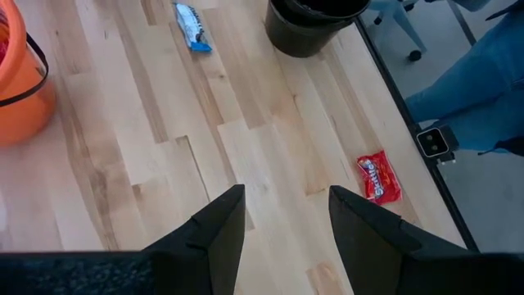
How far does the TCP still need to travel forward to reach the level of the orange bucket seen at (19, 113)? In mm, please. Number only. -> 166
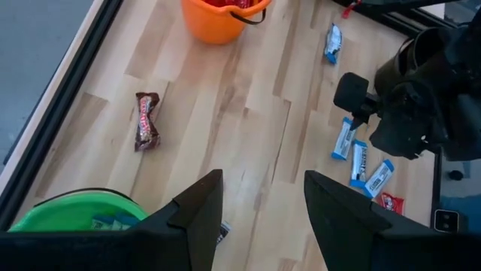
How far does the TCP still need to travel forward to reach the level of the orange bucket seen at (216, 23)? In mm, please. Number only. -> 324
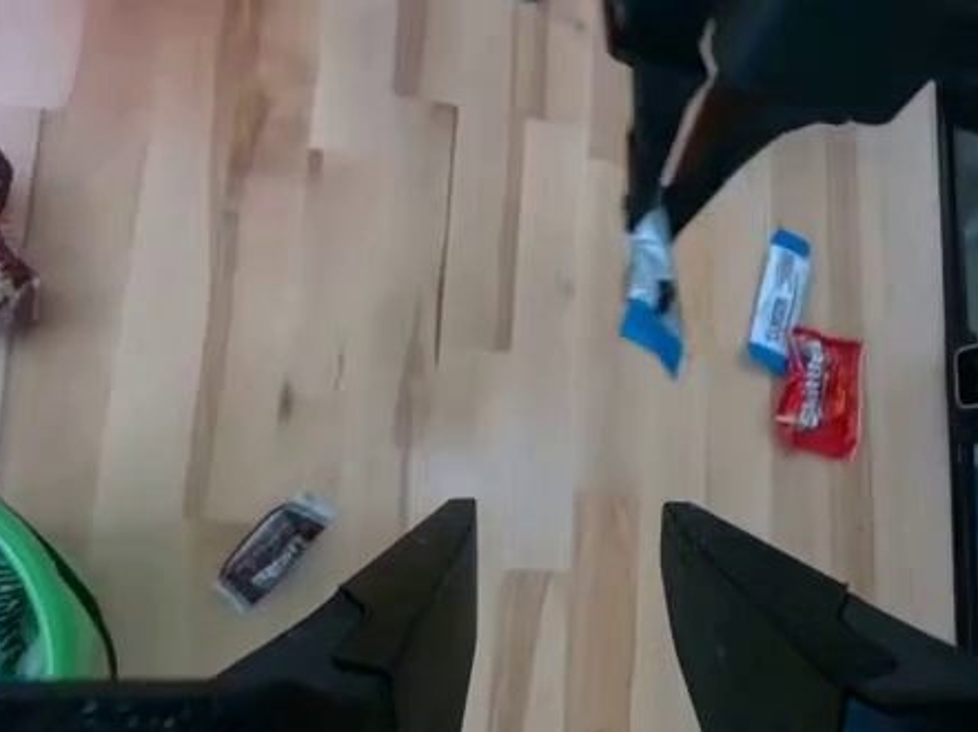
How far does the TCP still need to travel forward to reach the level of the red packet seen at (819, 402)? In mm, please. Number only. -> 342
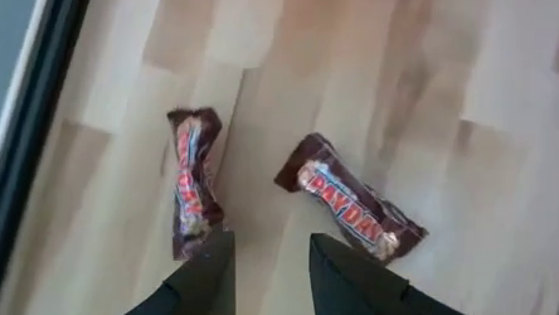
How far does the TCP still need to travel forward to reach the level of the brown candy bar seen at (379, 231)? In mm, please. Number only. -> 121
